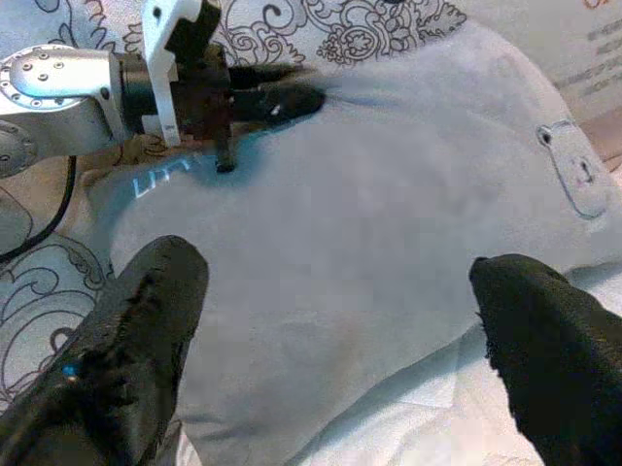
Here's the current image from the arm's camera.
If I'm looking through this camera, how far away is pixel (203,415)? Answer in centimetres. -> 24.9
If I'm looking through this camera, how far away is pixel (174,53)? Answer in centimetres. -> 23.0
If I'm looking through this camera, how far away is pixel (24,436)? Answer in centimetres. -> 5.0
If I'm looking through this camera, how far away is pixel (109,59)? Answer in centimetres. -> 24.5
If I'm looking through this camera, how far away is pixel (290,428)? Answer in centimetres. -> 26.1
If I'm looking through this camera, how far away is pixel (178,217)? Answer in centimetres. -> 27.0
